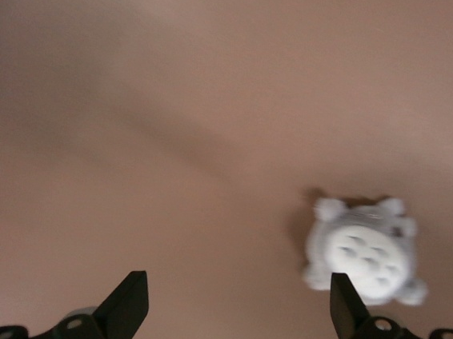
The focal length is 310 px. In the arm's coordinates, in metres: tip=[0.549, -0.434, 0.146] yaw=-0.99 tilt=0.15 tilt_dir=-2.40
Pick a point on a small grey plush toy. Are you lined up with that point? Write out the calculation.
Small grey plush toy: pixel (365, 241)
Spot straight below the gripper: (244, 201)
Gap right in the picture ~ 0.103 m
Gap up in the picture ~ -0.021 m
Picture right, in the arm's axes = (cos(yaw), sin(yaw)) = (cos(-0.99), sin(-0.99)) = (0.549, -0.836)
Picture up, in the arm's axes = (-sin(yaw), cos(yaw)) = (0.836, 0.549)
Move = gap right * picture right + gap up * picture up = 0.103 * (0.549, -0.836) + (-0.021) * (0.836, 0.549) = (0.039, -0.098) m
Goal = tip + move = (0.549, -0.434) + (0.039, -0.098) = (0.588, -0.532) m
Distance to move = sqrt(0.039**2 + (-0.098)**2) = 0.105 m
Lined up (within 0.02 m)? 0.105 >= 0.02, so no
